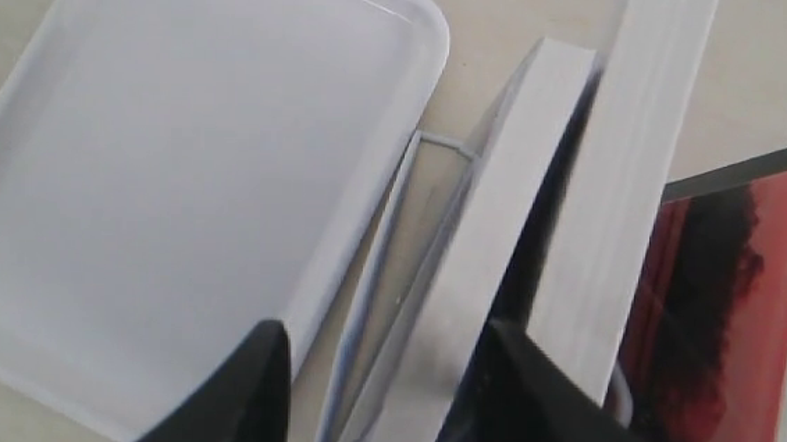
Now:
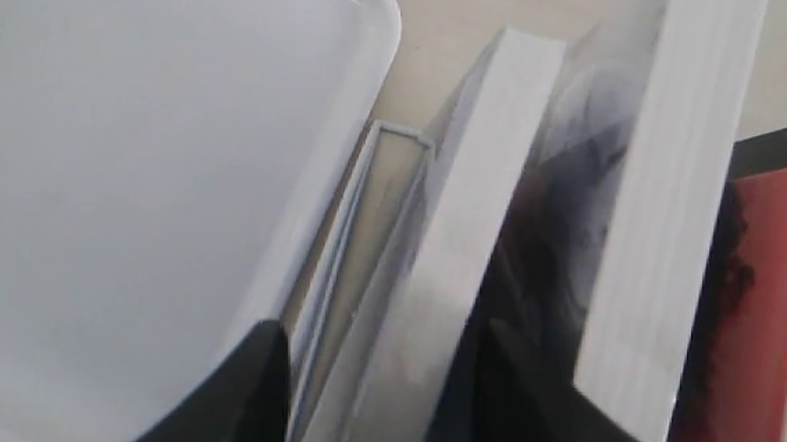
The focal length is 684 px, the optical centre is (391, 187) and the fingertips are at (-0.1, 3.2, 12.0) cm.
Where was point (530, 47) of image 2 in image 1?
[565, 57]
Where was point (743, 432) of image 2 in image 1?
[749, 397]
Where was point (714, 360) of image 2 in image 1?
[726, 336]
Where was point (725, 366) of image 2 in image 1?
[736, 340]
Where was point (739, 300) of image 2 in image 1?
[749, 285]
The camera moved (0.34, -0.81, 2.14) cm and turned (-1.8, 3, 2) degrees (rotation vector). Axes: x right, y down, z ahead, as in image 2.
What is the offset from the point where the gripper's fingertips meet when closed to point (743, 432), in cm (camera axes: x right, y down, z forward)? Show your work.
In image 1: (749, 397)
Lens distortion: small
With the camera's turn undone = (749, 397) rotated by (1.8, -3, -2) degrees = (708, 357)
Parallax in y = 357 - 432 = -75 px
Pixels from centre = 357 - 187 = 170 px
Depth = (focal length * move down - pixels from centre * move ahead) / parallax = (684 * (-0.81) - 170 * 2.14) / (-75) = (-554.04 - 363.8) / (-75) = -917.84 / (-75) = 12.2 cm
Right of the camera = (x - centre x) * depth / focal length = (743 - 391) * 12.2 / 684 = 6.3 cm
Down from the camera = (y - centre y) * depth / focal length = (432 - 187) * 12.2 / 684 = 4.4 cm
Offset = (right, down, depth) - fingertips = (6.3, 4.4, 12.2) - (-0.1, 3.2, 12.0) = (6.4, 1.2, 0.2) cm
Between the fingers? no
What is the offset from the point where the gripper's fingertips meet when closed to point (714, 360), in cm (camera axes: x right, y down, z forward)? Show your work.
In image 1: (726, 336)
Lens distortion: small
With the camera's turn undone = (726, 336) rotated by (1.8, -3, -2) degrees = (685, 300)
Parallax in y = 300 - 360 = -60 px
Pixels from centre = 300 - 187 = 113 px
Depth = (focal length * move down - pixels from centre * move ahead) / parallax = (684 * (-0.81) - 113 * 2.14) / (-60) = (-554.04 - 241.82) / (-60) = -795.86 / (-60) = 13.3 cm
Right of the camera = (x - centre x) * depth / focal length = (714 - 391) * 13.3 / 684 = 6.3 cm
Down from the camera = (y - centre y) * depth / focal length = (360 - 187) * 13.3 / 684 = 3.4 cm
Offset = (right, down, depth) - fingertips = (6.3, 3.4, 13.3) - (-0.1, 3.2, 12.0) = (6.4, 0.2, 1.3) cm
Between the fingers? no
